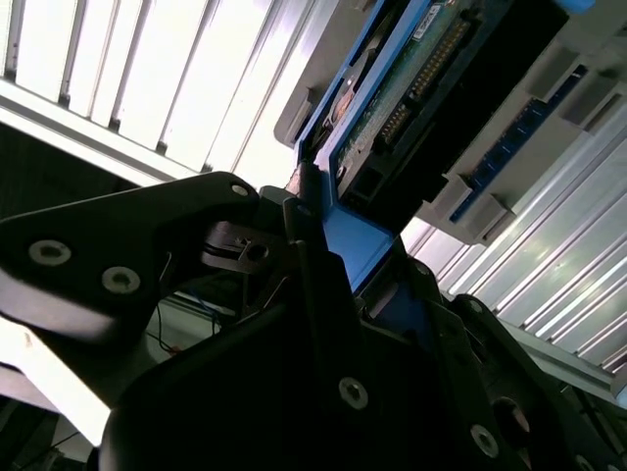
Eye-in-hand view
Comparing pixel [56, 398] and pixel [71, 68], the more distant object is pixel [71, 68].
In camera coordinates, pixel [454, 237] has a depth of 35.5 cm.
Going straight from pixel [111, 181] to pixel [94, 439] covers 130.4 cm.
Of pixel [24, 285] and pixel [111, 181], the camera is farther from pixel [111, 181].
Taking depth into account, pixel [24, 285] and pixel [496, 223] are 32.0 cm apart.
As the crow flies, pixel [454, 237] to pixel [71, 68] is 34.2 cm.
